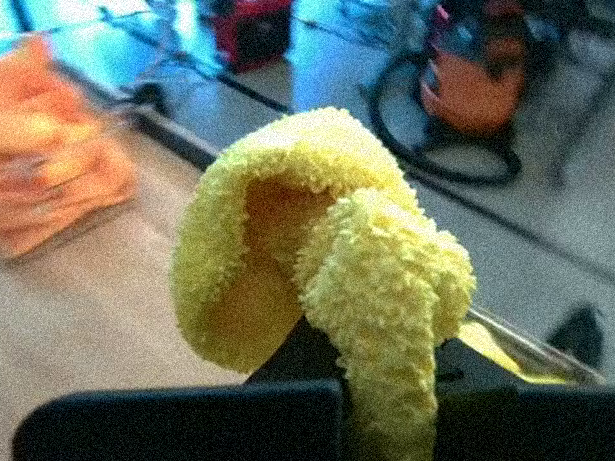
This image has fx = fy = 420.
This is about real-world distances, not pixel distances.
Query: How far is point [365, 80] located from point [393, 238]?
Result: 2.78 m
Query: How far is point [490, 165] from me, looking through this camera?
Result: 2.06 m
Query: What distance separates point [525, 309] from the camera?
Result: 1.47 m
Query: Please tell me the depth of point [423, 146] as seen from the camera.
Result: 2.13 m
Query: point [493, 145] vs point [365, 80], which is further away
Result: Point [365, 80]
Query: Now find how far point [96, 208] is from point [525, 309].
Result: 1.48 m
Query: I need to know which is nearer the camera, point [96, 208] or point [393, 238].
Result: Point [393, 238]
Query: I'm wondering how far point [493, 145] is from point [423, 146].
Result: 0.41 m
